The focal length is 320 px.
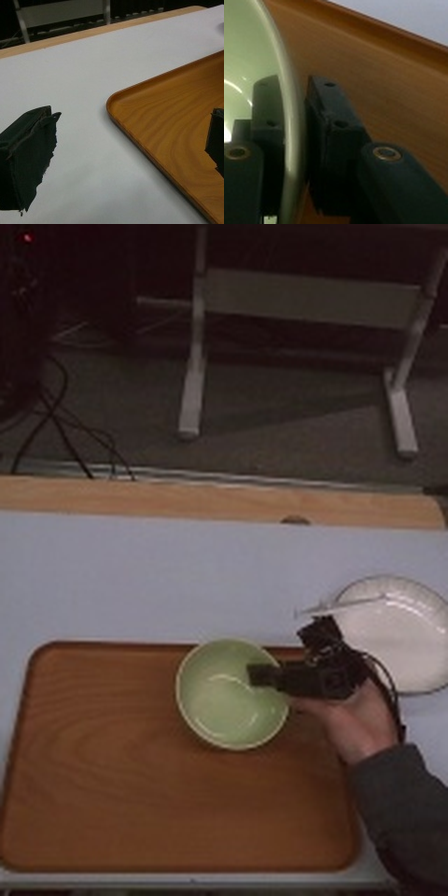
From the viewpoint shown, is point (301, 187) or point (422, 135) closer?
point (301, 187)

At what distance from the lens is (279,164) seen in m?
0.076

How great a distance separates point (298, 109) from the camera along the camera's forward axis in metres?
0.076

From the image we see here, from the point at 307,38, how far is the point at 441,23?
0.068 m

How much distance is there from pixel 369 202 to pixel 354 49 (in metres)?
0.118

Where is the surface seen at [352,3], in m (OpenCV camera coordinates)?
(0.009, -0.062, 0.186)

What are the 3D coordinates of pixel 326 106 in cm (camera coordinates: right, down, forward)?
(-0.3, -0.1, 8.4)

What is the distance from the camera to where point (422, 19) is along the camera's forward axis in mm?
174

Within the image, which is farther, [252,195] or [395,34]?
[395,34]

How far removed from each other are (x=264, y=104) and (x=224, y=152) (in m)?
0.019

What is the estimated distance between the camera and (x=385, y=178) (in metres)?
0.066

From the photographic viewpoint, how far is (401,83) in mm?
162

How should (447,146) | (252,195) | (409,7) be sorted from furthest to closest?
(409,7) → (447,146) → (252,195)

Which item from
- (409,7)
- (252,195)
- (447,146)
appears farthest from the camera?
(409,7)

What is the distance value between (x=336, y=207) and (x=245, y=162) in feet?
0.082

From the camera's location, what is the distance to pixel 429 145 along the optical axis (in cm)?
15.0

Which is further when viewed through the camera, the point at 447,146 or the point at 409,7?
the point at 409,7

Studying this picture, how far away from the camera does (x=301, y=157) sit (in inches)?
2.99

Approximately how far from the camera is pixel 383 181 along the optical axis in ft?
0.214

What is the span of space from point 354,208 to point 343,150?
0.013 metres

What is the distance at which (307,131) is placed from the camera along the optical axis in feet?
0.281

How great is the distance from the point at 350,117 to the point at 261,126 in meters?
0.022

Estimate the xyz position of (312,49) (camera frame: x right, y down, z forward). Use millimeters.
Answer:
(-13, -35, 178)
